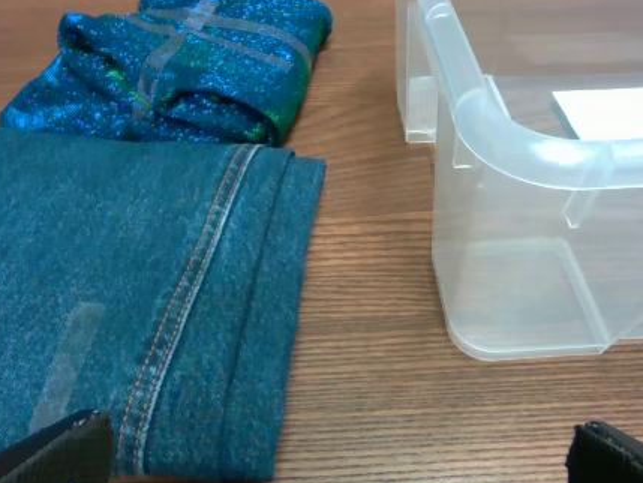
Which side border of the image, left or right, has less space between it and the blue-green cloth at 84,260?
Left
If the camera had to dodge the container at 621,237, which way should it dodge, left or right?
Left
